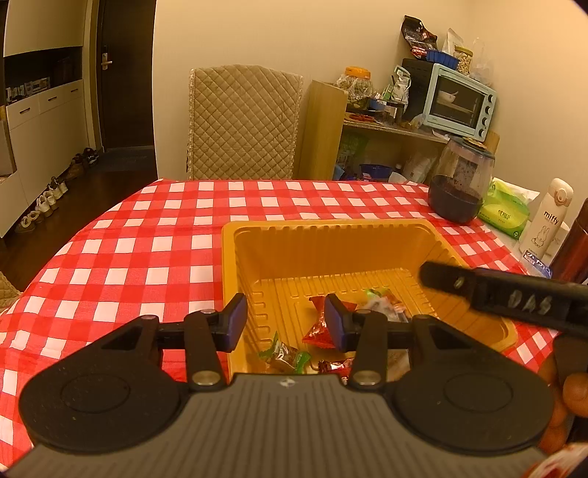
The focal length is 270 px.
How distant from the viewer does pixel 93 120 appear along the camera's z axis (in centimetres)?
218.9

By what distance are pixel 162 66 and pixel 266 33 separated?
0.488 metres

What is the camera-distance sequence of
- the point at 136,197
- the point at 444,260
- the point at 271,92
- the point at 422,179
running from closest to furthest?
1. the point at 444,260
2. the point at 136,197
3. the point at 271,92
4. the point at 422,179

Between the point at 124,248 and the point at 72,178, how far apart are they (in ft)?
7.969

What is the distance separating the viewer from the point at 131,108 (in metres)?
2.337

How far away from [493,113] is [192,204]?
1.485 m

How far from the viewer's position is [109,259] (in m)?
0.308

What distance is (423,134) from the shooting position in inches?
39.09

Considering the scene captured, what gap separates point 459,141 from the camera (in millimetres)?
441

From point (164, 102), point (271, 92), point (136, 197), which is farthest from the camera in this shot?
point (164, 102)

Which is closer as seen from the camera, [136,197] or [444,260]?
[444,260]

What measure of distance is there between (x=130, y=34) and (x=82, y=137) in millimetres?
1175

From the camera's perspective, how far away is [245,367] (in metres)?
0.163

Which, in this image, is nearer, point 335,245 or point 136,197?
point 335,245

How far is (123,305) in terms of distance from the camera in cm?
25.6

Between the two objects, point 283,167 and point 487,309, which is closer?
point 487,309

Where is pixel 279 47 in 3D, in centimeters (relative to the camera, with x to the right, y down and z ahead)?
(-3.1, -82.2, 102.6)

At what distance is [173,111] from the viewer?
1.108 m

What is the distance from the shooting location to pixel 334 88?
0.917m

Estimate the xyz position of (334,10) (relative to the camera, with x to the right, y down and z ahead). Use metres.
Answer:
(0.222, -1.028, 0.947)

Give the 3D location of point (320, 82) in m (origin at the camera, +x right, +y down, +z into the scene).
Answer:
(0.145, -0.639, 1.043)

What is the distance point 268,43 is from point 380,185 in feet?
2.940

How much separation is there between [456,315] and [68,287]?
0.474 m
